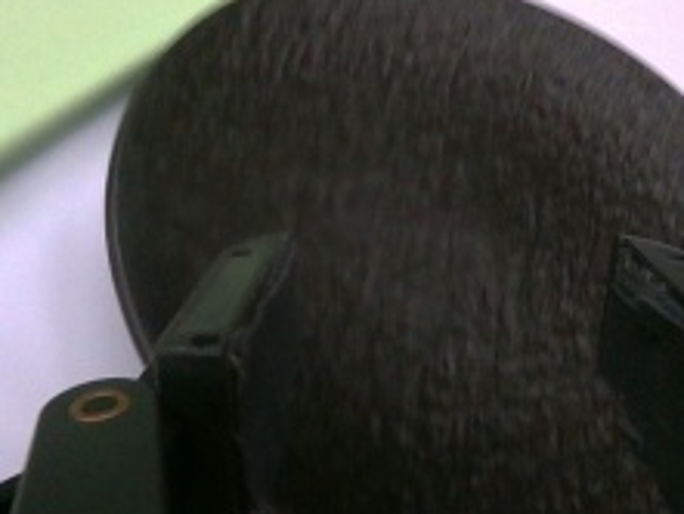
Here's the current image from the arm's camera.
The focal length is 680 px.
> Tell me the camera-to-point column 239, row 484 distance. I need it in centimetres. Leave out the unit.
7.5
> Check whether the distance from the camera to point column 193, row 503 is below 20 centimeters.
yes
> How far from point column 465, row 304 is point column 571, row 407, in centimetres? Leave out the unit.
3.7
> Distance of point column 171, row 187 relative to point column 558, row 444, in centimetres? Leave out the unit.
11.3
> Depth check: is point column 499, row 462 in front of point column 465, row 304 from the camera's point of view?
yes
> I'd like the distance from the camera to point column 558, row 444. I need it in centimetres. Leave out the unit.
16.0
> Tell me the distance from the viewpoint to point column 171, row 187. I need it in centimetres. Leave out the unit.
16.9
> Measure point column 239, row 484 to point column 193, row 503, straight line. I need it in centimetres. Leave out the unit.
0.6
